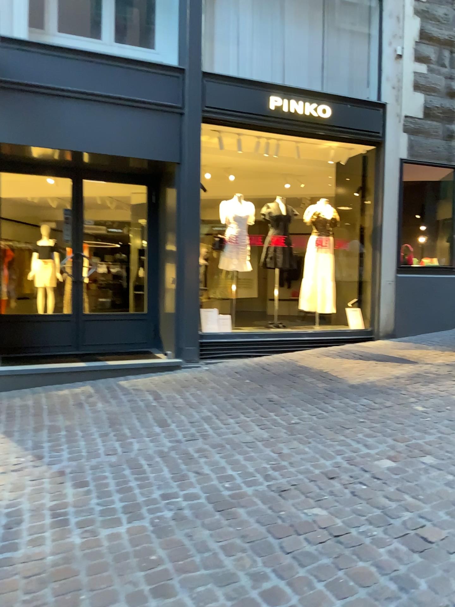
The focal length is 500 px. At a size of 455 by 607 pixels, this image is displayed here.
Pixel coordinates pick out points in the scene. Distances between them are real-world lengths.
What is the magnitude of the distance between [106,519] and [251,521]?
2.15ft

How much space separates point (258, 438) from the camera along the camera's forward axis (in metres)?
3.26

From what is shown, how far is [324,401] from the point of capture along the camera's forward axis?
159 inches

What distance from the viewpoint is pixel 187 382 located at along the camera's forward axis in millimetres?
4949

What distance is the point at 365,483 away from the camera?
251 cm

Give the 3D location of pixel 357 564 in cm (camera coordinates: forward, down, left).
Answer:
(185, 98, -48)

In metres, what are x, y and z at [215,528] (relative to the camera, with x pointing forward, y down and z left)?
(2.15, 0.99, 0.05)

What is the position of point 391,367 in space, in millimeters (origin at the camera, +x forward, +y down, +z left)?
(4953, 693, -1613)

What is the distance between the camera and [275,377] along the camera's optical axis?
4.97 meters

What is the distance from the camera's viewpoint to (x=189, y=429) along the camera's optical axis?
3518 millimetres

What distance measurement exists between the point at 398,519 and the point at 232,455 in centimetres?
110

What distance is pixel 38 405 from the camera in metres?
4.24

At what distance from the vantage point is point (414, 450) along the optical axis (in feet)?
9.43

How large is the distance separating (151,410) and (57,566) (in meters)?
2.09

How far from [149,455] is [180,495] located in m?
0.61

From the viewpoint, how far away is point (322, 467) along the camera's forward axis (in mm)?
2754
